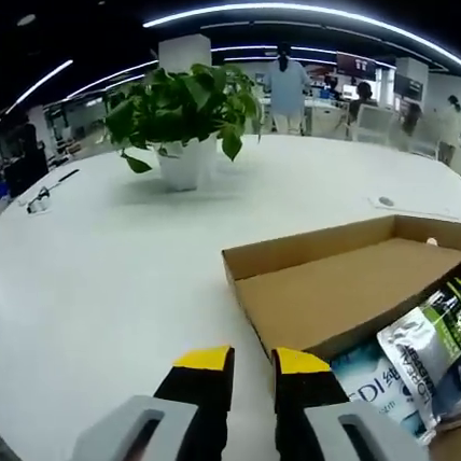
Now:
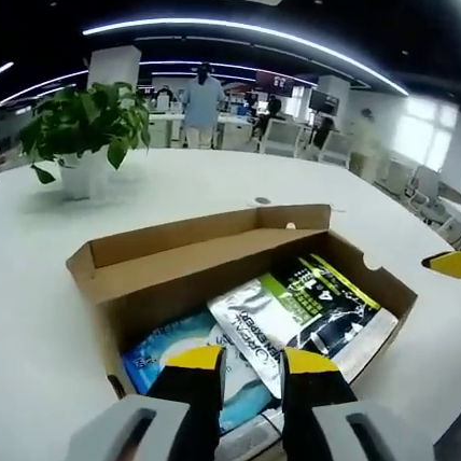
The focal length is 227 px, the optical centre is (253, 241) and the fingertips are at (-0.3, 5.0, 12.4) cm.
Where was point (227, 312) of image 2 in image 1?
[396, 345]
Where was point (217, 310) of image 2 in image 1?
[386, 343]
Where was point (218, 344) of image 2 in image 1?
[384, 379]
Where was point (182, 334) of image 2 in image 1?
[350, 369]
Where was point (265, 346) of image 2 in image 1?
[424, 380]
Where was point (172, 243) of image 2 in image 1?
[316, 254]
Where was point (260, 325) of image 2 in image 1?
[422, 359]
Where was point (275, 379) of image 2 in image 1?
[427, 412]
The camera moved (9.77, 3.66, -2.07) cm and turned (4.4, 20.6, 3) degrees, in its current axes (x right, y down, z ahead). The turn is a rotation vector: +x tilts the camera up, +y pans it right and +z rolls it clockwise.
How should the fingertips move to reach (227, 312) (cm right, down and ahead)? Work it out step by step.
Match in image 1: (396, 345)
Lens distortion: too large to triangulate
Estimated depth ≈ 21.5 cm
Right of the camera ≈ -2.5 cm
Down from the camera ≈ 7.1 cm
Offset = (right, down, depth) − fingertips = (-2.5, 7.1, 21.5) − (-0.3, 5.0, 12.4) = (-2.2, 2.1, 9.1) cm
Between the fingers? no
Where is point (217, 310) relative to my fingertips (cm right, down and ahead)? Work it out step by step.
Match in image 1: (386, 343)
Lens distortion: too large to triangulate
Estimated depth ≈ 21.5 cm
Right of the camera ≈ -3.6 cm
Down from the camera ≈ 6.9 cm
Offset = (right, down, depth) − fingertips = (-3.6, 6.9, 21.5) − (-0.3, 5.0, 12.4) = (-3.3, 1.9, 9.1) cm
Between the fingers? no
